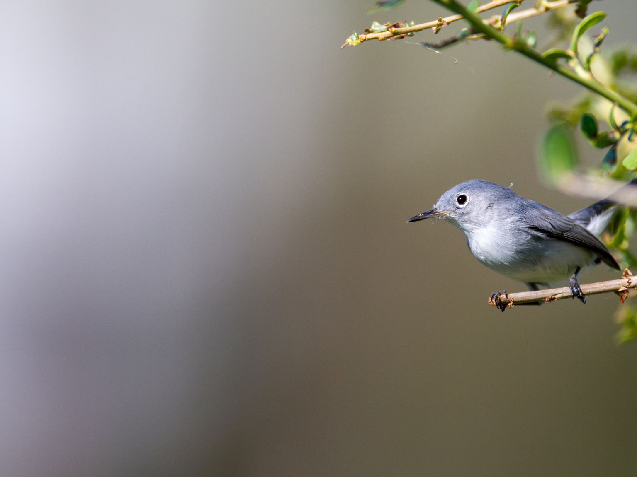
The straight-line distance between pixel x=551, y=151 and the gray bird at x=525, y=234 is 5 cm.
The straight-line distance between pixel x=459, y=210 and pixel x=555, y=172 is 6 cm.
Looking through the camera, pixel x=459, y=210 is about 28 cm away.
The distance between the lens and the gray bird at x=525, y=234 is 28 cm.
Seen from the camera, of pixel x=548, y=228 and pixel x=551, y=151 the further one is pixel x=548, y=228.
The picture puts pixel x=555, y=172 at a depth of 23 cm.
